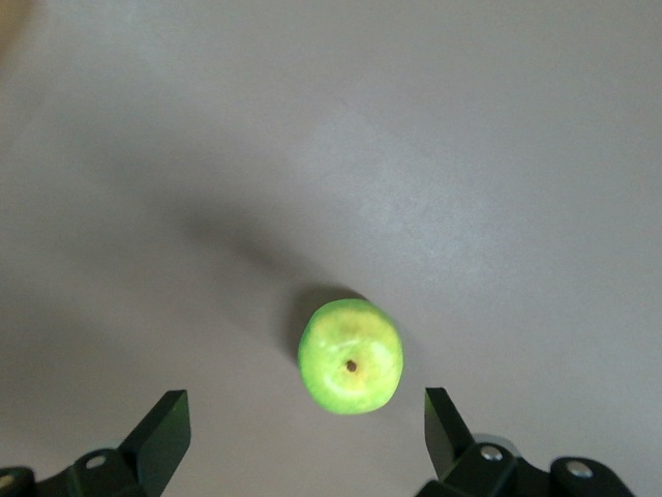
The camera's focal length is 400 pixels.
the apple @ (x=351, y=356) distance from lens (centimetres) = 25.7
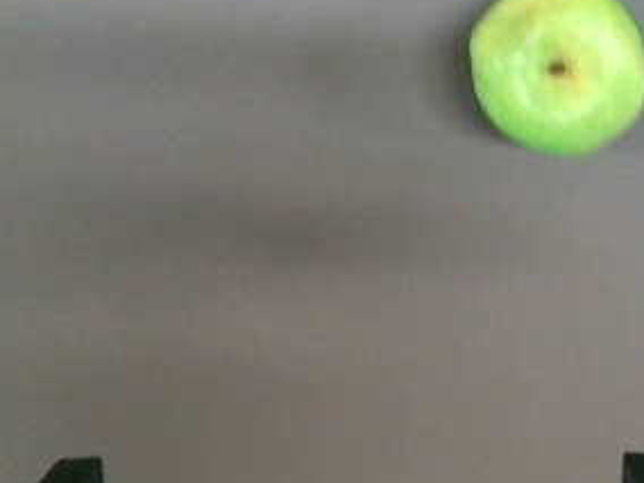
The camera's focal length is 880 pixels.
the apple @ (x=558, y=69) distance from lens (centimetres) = 33.9
